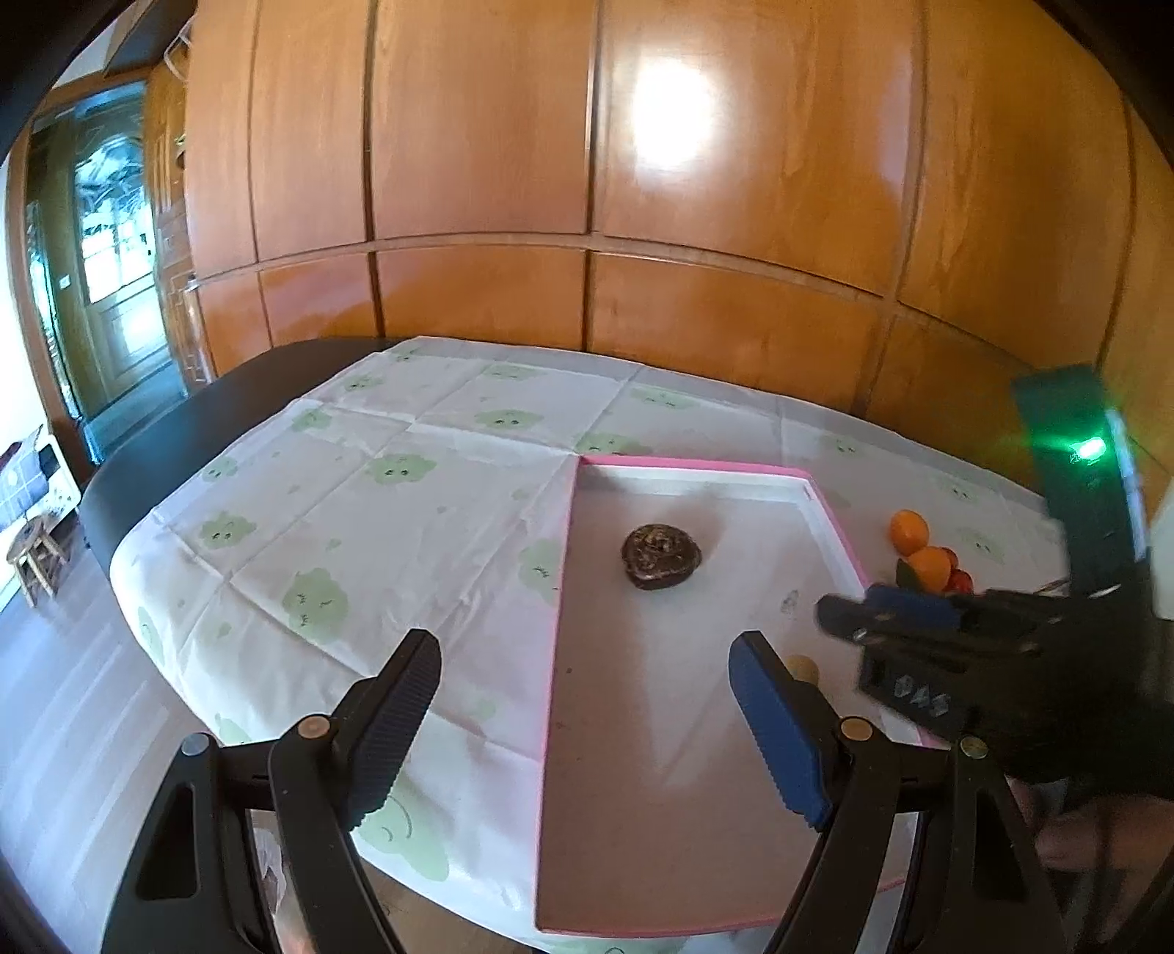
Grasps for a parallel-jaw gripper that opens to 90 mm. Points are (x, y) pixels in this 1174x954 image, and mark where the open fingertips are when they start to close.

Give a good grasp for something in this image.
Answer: [[603, 558], [712, 578]]

